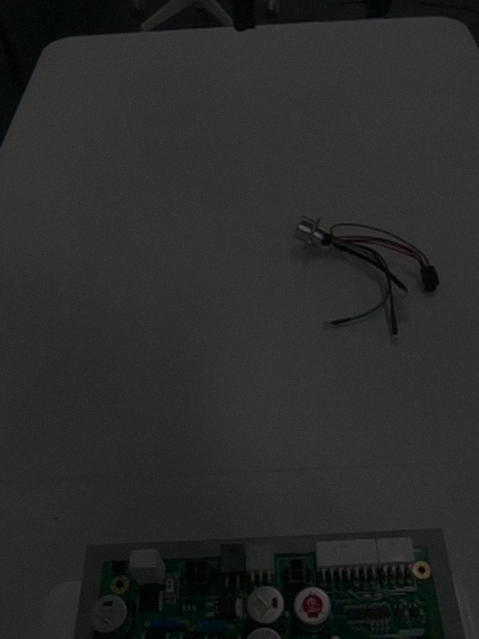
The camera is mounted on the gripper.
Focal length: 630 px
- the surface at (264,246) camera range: 728mm
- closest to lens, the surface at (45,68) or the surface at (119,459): the surface at (119,459)
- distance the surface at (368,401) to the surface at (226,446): 137mm
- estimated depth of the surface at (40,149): 915mm
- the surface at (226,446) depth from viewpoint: 542mm
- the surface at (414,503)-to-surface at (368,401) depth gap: 75mm
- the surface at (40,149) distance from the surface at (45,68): 260mm
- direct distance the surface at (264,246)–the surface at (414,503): 352mm
